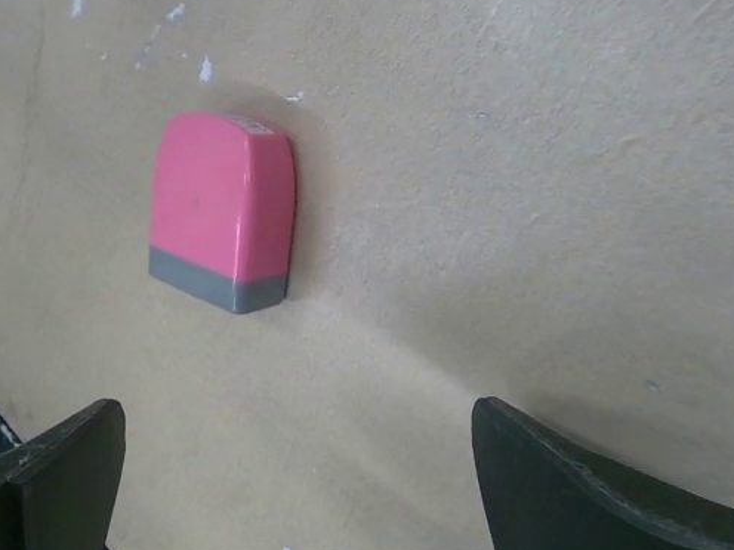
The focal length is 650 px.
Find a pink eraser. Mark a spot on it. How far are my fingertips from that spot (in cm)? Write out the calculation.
Where the fingertips would meet: pixel (296, 409), depth ≈ 15.0 cm
Pink eraser: pixel (224, 185), depth ≈ 17.7 cm
Forward = object depth − fingertip depth = 17.7 − 15.0 = 2.7 cm
Right of the fingertips ≈ -2.0 cm
Down from the fingertips ≈ -5.9 cm
Straight-line distance = √(forward² + right² + down²) = √(2.7² + (-2.0)² + (-5.9)²) = 6.8 cm
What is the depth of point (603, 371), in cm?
14.4
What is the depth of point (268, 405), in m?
0.217
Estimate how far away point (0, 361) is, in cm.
34.1
